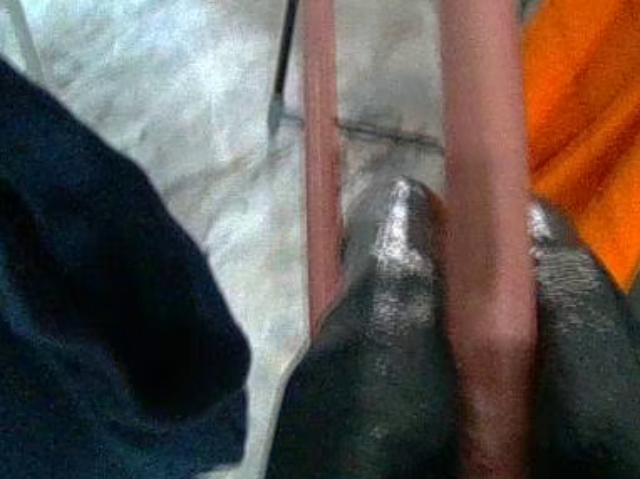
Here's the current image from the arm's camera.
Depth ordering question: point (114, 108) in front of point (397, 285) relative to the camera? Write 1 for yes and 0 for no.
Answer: 0
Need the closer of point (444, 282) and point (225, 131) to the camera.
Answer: point (444, 282)
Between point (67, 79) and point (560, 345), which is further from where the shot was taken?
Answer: point (67, 79)
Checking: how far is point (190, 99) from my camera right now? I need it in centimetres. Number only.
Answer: 110.8
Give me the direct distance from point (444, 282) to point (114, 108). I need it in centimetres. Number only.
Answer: 107.5
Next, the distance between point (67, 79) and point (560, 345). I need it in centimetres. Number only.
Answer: 114.1
